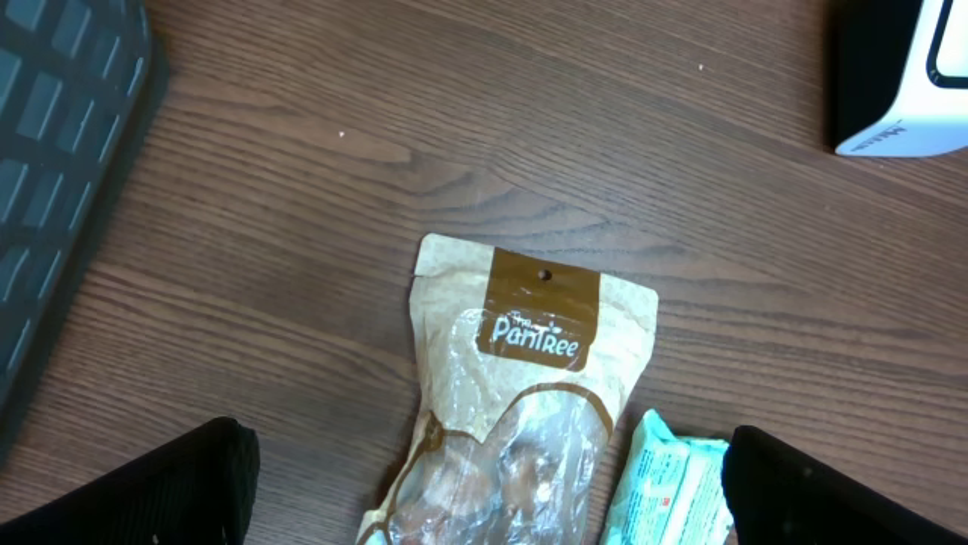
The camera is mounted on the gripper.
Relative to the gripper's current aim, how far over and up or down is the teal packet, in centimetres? right: 11.0 centimetres, then down: 18.2 centimetres
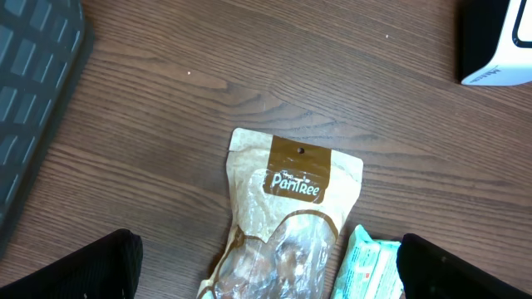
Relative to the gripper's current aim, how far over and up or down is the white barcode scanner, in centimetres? right: 23.8 centimetres, then up: 3.6 centimetres
